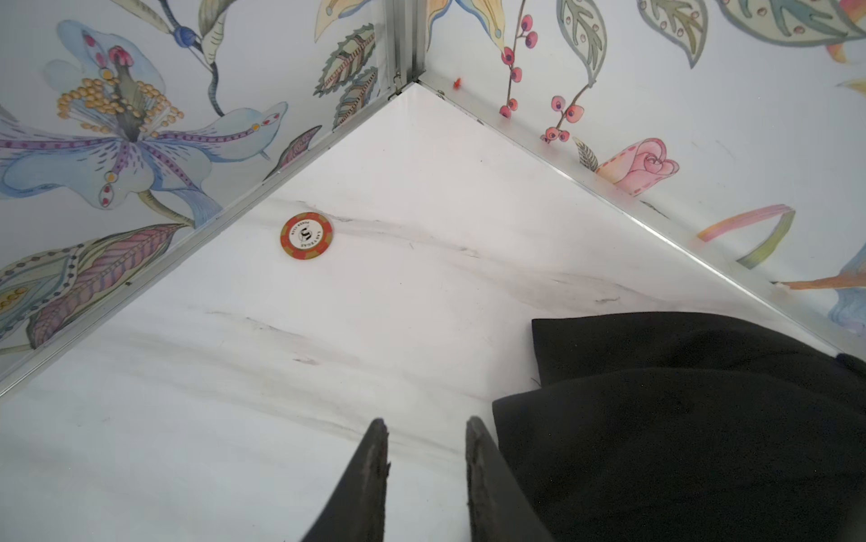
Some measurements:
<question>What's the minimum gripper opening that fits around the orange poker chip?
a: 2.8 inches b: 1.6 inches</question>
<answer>b</answer>
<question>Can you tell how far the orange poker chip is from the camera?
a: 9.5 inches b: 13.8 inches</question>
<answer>a</answer>
